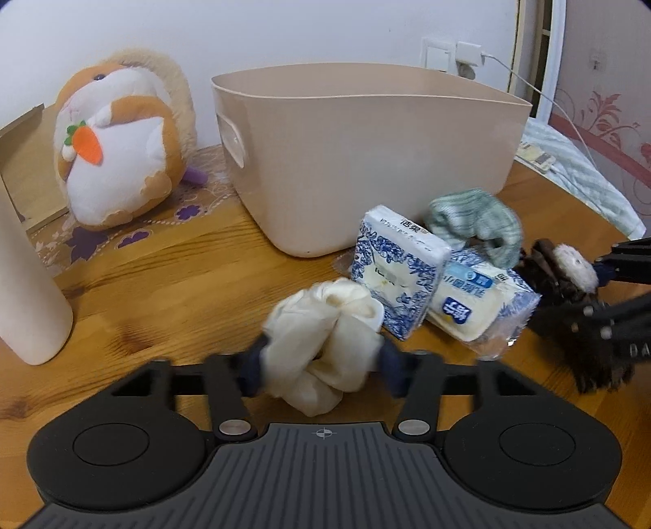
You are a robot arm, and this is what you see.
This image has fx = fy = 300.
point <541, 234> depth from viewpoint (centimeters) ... 26.0
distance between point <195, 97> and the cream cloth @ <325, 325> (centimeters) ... 39.7
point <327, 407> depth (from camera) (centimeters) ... 12.4
